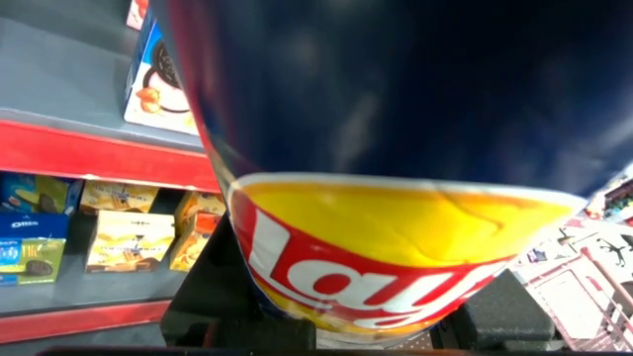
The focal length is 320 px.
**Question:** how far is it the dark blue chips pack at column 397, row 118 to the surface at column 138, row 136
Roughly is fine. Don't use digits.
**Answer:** Three hundred ten millimetres.

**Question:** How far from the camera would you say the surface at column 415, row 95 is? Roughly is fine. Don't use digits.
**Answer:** Thirty-six millimetres.

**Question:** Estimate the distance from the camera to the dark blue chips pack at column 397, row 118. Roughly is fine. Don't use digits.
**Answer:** Thirty-eight millimetres.

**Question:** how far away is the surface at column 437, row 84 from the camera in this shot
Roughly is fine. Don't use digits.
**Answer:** Thirty-six millimetres.

